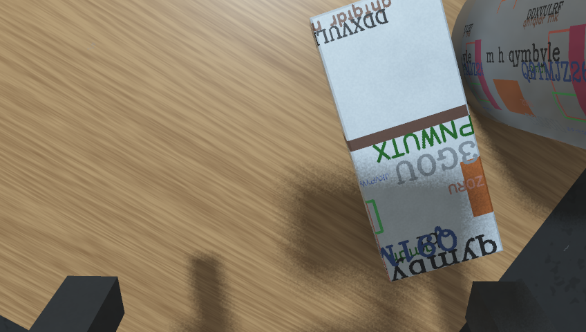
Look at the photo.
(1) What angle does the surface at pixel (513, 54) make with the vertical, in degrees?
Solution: 0
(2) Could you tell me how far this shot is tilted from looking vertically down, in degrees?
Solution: 13
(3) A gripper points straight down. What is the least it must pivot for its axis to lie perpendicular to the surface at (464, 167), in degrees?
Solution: 0
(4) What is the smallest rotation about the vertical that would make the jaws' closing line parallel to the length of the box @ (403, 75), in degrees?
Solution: 71
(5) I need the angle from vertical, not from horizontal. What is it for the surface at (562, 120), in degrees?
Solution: 0
